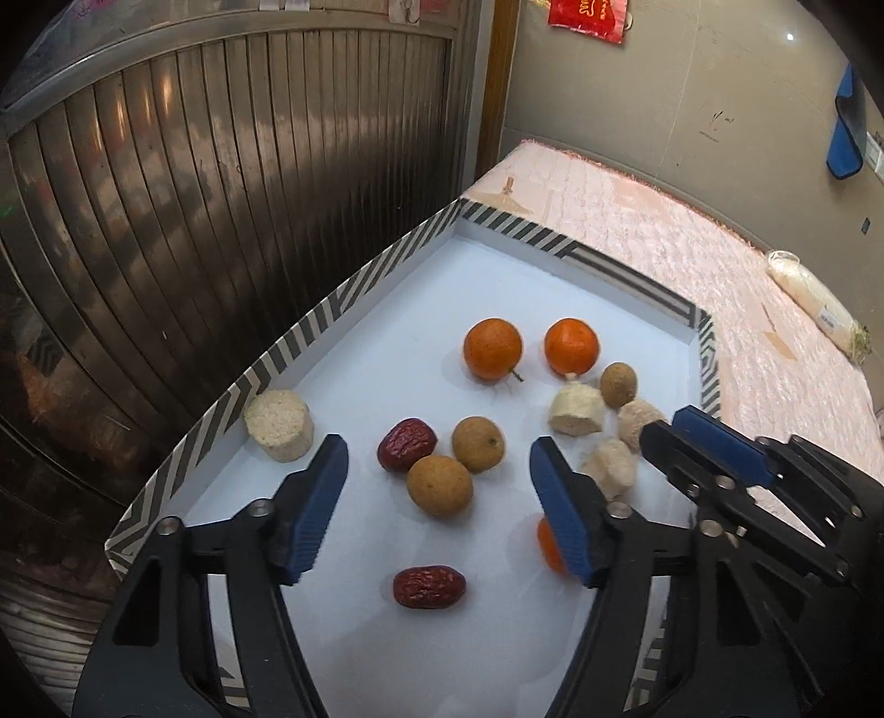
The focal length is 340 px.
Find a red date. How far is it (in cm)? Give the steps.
Location: (408, 445)
Endpoints: (379, 464), (430, 427)
Size in pixels = sqrt((430 - 379)^2 + (464 - 427)^2) = 63 px
Physical size ≈ 2.8 cm
Depth = focal length * physical size / size in pixels = 340 * 2.8 / 63 = 15.1 cm
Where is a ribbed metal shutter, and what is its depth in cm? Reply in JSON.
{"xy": [221, 194], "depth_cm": 21.3}
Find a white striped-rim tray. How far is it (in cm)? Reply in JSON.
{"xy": [354, 293], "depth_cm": 18.6}
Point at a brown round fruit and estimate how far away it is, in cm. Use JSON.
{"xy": [441, 486], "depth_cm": 12.7}
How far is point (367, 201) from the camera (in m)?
0.42
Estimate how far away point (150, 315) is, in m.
0.19
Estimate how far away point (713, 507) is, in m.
0.07
